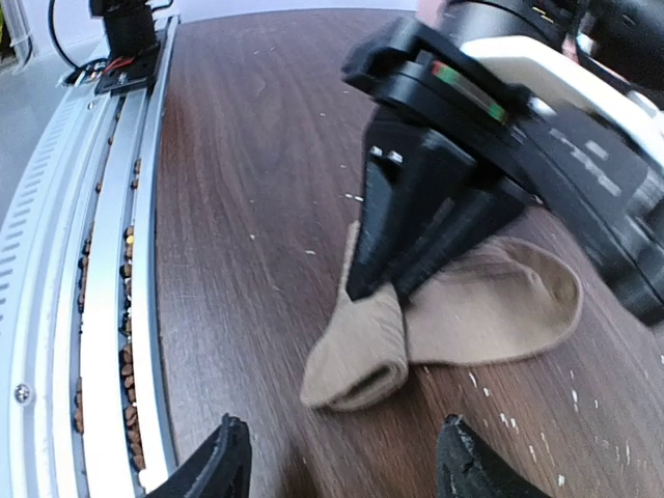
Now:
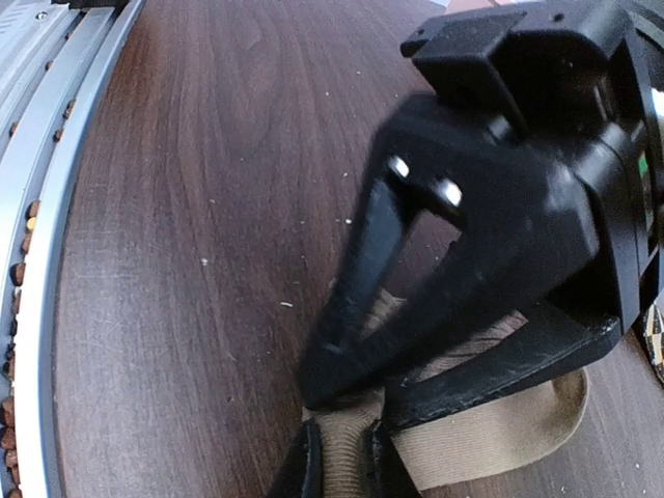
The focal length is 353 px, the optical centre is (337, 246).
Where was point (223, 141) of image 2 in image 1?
[252, 163]
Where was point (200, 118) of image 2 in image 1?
[233, 152]
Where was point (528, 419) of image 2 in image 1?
[520, 313]
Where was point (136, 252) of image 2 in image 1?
[206, 240]
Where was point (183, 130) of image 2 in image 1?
[223, 162]
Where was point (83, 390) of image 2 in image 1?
[180, 325]
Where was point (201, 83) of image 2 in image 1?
[228, 129]
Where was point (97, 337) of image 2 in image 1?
[187, 292]
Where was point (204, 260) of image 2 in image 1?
[252, 236]
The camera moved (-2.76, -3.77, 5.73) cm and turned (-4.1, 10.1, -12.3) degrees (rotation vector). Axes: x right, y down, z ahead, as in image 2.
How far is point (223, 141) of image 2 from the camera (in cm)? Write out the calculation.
In image 1: (252, 163)
Lens distortion: too large to triangulate
Depth by eye ≈ 15.6 cm
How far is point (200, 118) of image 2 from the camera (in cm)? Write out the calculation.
In image 1: (233, 152)
Lens distortion: too large to triangulate
Depth by eye ≈ 16.0 cm
